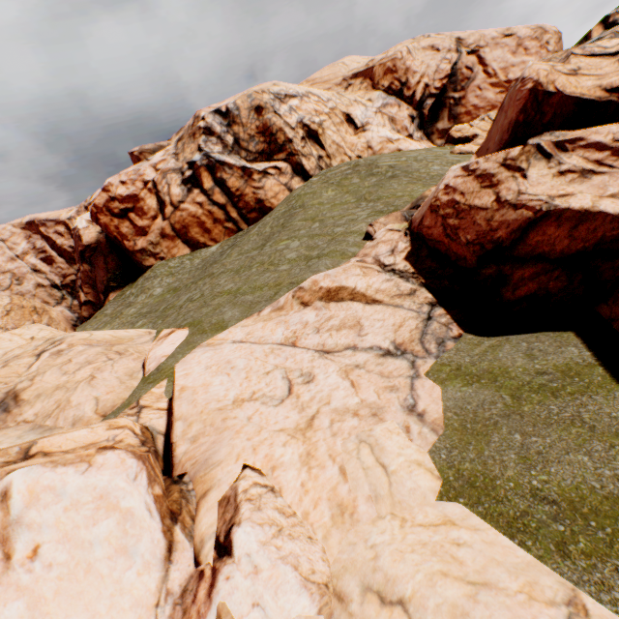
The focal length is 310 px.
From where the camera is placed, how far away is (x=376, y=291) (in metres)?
10.7

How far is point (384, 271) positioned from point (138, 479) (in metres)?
9.42

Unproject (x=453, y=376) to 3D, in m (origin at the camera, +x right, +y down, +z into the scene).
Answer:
(3.72, 1.74, 8.02)

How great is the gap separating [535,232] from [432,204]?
10.9ft

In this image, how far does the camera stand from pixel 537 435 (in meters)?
5.76

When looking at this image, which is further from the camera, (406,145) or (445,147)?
(406,145)

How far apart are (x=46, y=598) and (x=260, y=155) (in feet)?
124

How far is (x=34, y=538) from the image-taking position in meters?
4.32

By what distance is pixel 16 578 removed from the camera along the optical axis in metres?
4.15

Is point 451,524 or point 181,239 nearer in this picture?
point 451,524

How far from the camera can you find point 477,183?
378 inches

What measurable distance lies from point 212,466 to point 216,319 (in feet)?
30.0

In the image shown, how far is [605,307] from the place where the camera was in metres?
7.52

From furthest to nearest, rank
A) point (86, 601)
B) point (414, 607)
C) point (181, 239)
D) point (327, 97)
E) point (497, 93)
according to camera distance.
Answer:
point (497, 93), point (327, 97), point (181, 239), point (86, 601), point (414, 607)

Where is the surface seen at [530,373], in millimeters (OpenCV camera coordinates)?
(5074, 1477, 7105)

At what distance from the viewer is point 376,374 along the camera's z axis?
8633 millimetres

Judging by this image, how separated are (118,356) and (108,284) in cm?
3084

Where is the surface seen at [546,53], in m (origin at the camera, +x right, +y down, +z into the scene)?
(34.04, -36.68, 44.38)

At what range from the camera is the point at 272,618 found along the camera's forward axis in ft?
13.4

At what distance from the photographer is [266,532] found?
15.9 feet

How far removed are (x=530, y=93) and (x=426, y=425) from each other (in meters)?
10.6

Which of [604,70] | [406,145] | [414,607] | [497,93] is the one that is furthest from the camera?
[497,93]

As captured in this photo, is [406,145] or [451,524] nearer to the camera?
[451,524]
